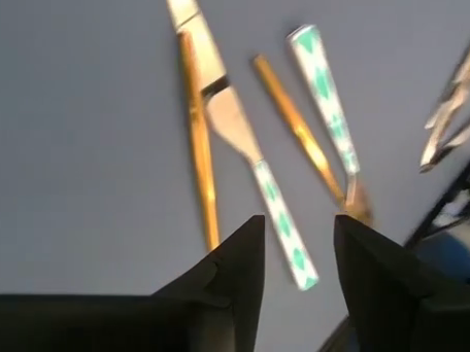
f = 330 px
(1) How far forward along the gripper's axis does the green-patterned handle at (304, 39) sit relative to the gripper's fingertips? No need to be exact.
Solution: Something like 0.11 m.
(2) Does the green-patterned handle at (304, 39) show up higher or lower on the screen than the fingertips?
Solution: The green-patterned handle at (304, 39) is higher in the photo.
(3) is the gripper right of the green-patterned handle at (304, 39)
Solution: no
